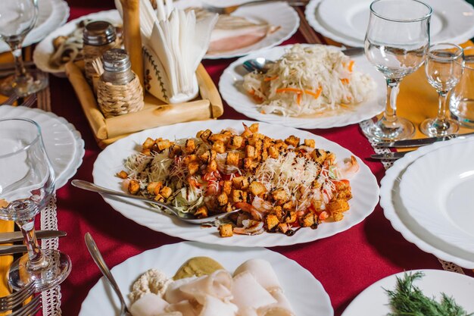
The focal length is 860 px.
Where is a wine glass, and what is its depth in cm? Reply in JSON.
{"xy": [443, 83], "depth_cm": 111.5}
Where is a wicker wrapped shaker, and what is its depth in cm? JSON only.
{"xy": [118, 86], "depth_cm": 111.2}
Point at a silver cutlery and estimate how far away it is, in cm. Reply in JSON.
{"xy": [145, 199], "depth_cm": 96.6}
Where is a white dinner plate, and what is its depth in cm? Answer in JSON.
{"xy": [210, 236], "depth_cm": 92.4}
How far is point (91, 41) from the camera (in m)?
1.196
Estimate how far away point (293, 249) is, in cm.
94.7
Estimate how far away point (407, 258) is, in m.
0.930
